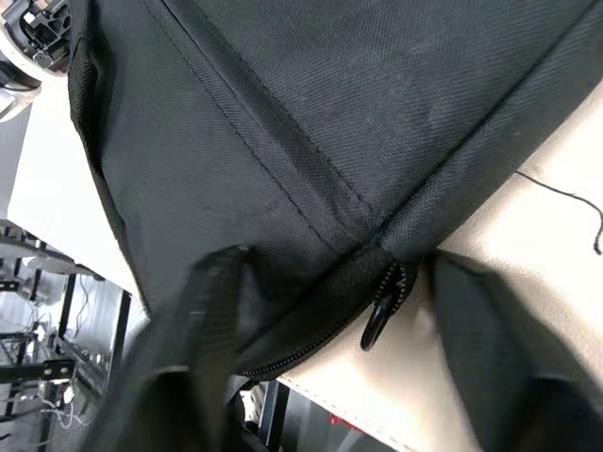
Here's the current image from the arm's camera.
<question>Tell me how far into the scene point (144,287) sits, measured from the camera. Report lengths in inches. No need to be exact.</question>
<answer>7 in.</answer>
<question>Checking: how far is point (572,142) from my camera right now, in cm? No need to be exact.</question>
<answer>9 cm.</answer>
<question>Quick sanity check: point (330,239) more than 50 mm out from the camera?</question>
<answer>Yes.</answer>
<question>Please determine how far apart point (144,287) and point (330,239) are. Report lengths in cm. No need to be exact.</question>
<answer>12 cm.</answer>
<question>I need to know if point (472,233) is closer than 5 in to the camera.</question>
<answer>Yes.</answer>
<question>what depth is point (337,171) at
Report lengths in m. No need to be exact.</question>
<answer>0.09 m.</answer>
